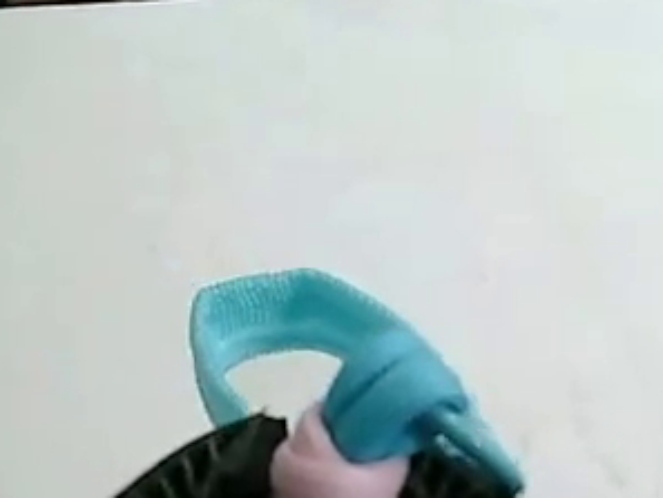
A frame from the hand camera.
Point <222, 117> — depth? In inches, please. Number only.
17

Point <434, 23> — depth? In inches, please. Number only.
20

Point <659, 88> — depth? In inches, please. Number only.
21

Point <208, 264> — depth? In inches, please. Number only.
16

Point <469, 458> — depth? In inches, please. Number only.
5

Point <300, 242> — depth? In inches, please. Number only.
17

